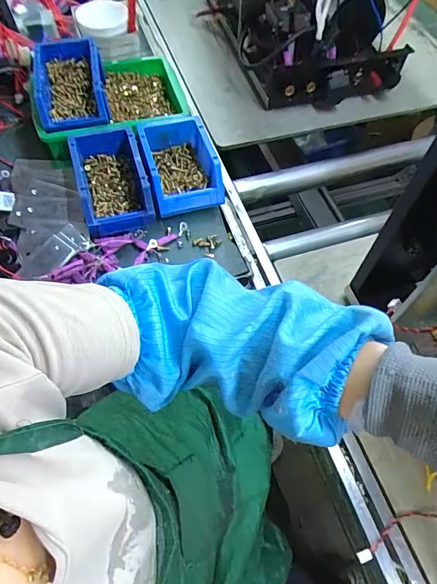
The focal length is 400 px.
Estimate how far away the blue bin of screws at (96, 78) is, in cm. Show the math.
Endpoints: (62, 40), (74, 129)
Physical size ≈ 14.9 cm
Size in pixels = √((74 − 62)² + (129 − 40)²) = 90 px
Distance = focal length × physical size ÷ size in pixels = 400 × 14.9 ÷ 90 = 66.2 cm
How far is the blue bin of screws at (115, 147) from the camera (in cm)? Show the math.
Endpoints: (101, 131), (123, 232)
Physical size ≈ 16.1 cm
Size in pixels = √((123 − 101)² + (232 − 131)²) = 103 px
Distance = focal length × physical size ÷ size in pixels = 400 × 16.1 ÷ 103 = 62.5 cm
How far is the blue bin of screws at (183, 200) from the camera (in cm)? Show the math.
Endpoints: (171, 118), (192, 211)
Physical size ≈ 15.5 cm
Size in pixels = √((192 − 171)² + (211 − 118)²) = 95 px
Distance = focal length × physical size ÷ size in pixels = 400 × 15.5 ÷ 95 = 65.3 cm
